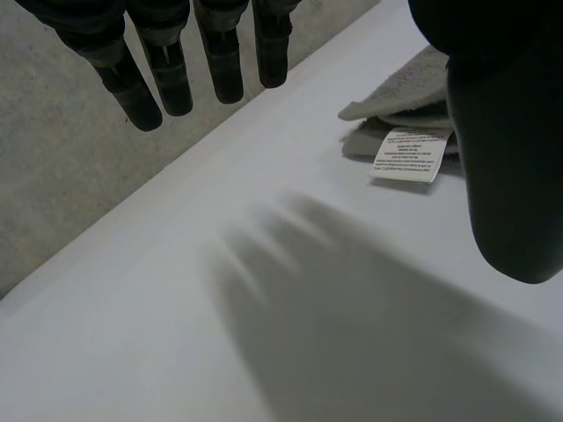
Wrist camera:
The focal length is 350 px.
The distance between the lens and the spot at [141, 238] is 39.0 centimetres.
Seen from the camera, the spot at [348, 318] lies at a depth of 15.7 centimetres.
Between the spot at [189, 301] and the spot at [383, 31], the distance is 49.1 centimetres.
The range from the camera to the spot at [417, 301] is 14.7 centimetres.
The spot at [348, 318] and the spot at [417, 301] sit about 3.1 centimetres from each other.
As the crow flies, the spot at [448, 361] to the spot at [27, 164] is 62.8 centimetres.
The distance between the lens and the spot at [448, 361] is 12.3 centimetres.
